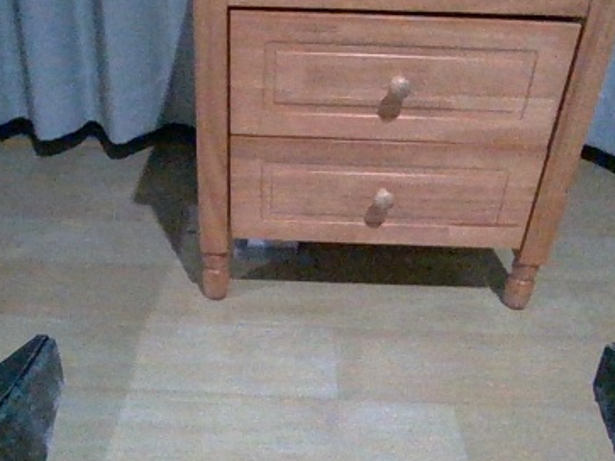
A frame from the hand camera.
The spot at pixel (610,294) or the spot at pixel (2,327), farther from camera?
the spot at pixel (610,294)
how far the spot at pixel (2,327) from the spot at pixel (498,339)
62.2 centimetres
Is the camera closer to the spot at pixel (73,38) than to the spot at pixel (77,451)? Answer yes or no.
no
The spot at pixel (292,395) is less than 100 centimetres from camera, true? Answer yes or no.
yes
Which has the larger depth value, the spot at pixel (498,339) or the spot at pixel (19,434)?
the spot at pixel (498,339)
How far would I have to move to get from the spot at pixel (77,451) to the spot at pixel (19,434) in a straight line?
65.3 centimetres
